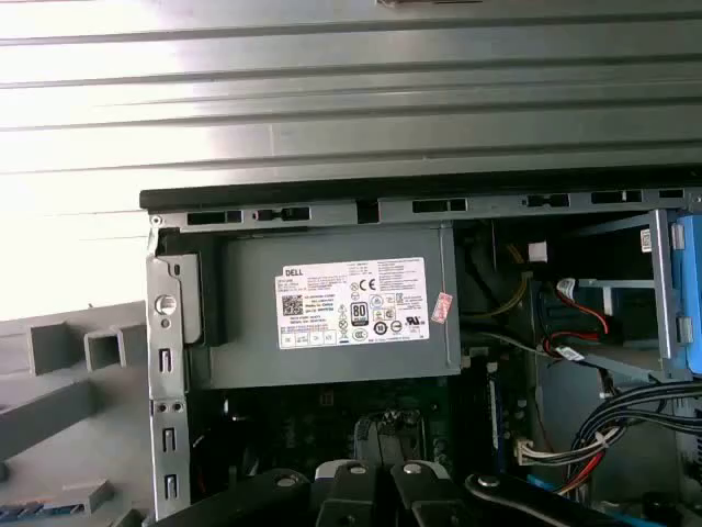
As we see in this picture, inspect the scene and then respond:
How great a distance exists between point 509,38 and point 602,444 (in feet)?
1.116

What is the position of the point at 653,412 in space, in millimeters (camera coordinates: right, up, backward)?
(210, -99, -297)

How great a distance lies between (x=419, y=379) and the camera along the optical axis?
1.203 feet

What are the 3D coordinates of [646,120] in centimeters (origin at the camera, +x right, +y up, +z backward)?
(26.5, 13.3, -38.2)

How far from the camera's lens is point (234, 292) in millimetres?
222

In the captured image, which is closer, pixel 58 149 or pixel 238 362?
pixel 238 362

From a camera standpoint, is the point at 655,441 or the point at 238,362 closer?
the point at 238,362

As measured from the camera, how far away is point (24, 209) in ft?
1.239

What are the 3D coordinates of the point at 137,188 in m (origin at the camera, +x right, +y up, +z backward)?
(-0.186, 0.071, -0.379)

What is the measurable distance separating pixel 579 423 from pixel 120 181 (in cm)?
45.4

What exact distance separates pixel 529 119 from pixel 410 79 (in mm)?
110

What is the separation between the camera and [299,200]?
0.700 ft

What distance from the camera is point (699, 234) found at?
0.728ft

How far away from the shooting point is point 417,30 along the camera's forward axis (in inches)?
15.03

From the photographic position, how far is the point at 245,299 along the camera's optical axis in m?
0.222

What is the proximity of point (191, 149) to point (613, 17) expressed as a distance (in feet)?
1.288

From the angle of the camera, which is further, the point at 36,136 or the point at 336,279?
the point at 36,136

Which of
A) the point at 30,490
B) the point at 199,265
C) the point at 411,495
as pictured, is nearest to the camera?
the point at 411,495

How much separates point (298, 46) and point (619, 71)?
0.935 feet

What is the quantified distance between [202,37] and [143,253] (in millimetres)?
197

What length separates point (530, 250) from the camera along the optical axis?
0.236 meters

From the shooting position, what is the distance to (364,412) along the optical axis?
0.362 m

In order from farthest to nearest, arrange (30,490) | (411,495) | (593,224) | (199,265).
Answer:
(30,490)
(593,224)
(199,265)
(411,495)
